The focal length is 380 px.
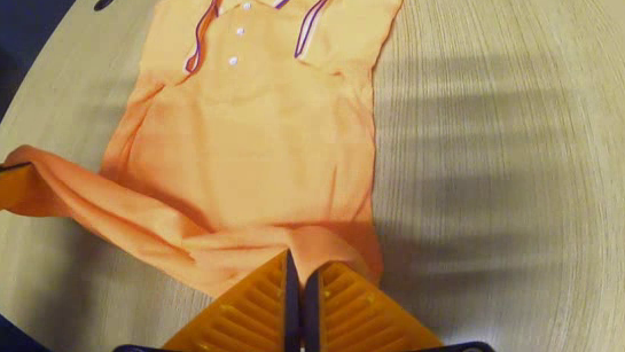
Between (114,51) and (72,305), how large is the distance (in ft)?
1.253

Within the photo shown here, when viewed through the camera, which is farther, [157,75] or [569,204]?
[157,75]

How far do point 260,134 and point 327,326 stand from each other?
0.742 ft

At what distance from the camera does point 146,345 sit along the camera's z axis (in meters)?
0.254

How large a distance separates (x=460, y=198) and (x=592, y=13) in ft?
0.858

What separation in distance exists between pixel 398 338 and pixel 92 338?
308 millimetres

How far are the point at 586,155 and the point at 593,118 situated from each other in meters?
0.038

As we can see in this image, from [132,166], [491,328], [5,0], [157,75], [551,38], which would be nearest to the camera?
[491,328]

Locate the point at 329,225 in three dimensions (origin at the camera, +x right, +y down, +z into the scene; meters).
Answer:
(0.012, 0.040, 0.261)

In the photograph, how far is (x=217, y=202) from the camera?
0.291 meters

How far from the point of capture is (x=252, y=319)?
106 millimetres

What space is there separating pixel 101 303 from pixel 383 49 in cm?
37.1

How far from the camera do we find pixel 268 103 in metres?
0.315

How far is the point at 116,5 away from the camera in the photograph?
49.7 centimetres

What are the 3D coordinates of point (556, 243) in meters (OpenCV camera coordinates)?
(0.168, 0.063, 0.212)

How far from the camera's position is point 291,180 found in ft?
0.925

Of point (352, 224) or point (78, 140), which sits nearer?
point (352, 224)

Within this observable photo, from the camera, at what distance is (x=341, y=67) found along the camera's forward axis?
30.3cm

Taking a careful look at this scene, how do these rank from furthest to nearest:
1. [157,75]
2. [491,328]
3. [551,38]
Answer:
[157,75] → [551,38] → [491,328]

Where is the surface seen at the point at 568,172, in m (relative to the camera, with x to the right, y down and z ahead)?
(0.188, 0.008, 0.225)

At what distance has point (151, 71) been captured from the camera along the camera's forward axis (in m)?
0.363

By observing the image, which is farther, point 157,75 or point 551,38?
point 157,75

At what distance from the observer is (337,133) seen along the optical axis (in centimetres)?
28.6
